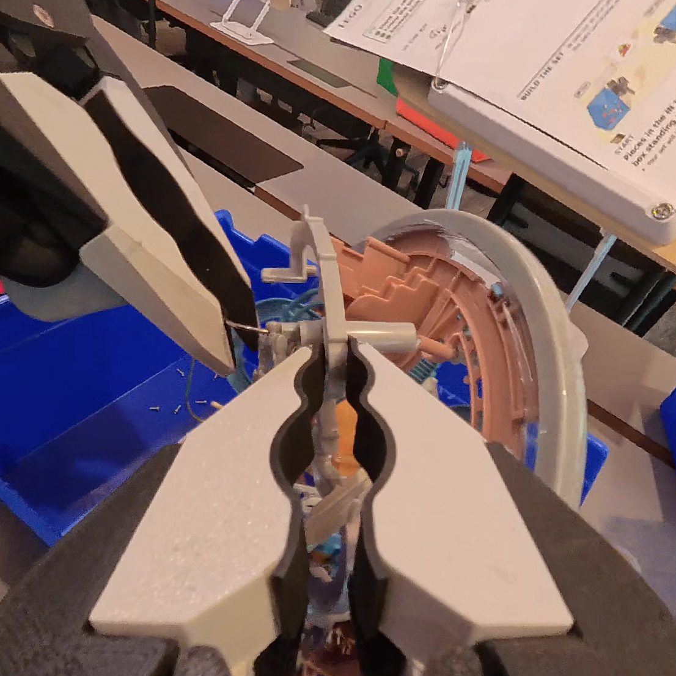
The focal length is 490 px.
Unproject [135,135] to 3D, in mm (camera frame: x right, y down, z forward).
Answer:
(-66, -64, 168)

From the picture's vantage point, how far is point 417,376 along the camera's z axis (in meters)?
0.18

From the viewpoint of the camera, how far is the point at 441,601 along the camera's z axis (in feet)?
0.20

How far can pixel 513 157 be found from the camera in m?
0.39

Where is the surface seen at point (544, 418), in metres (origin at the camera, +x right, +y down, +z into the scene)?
(0.055, 0.022, 0.131)

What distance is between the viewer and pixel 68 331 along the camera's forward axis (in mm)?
268

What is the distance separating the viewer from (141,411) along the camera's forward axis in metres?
0.32

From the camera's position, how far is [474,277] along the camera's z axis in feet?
0.59

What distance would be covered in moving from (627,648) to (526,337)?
10.2 centimetres

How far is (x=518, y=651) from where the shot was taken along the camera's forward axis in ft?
0.19

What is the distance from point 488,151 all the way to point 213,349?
0.32 meters

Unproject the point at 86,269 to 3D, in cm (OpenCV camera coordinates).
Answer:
(-7.8, -2.0, 15.5)

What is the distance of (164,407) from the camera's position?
1.080 feet

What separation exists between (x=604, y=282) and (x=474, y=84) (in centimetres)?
121.2

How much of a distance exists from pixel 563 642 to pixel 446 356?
12.3cm

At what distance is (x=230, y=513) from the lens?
0.08 meters
